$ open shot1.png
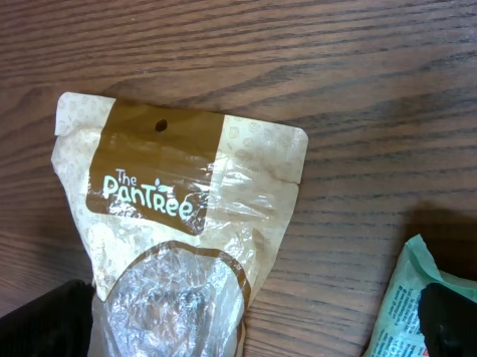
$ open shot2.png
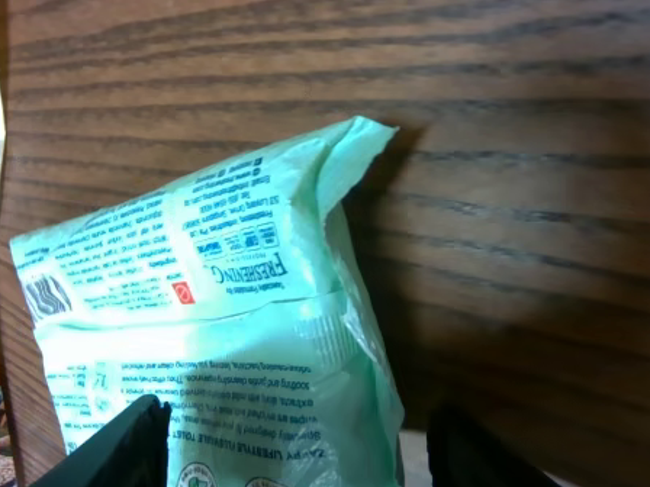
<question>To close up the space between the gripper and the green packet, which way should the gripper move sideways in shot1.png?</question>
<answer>Right</answer>
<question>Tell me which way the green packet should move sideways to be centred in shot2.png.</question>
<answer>Right</answer>
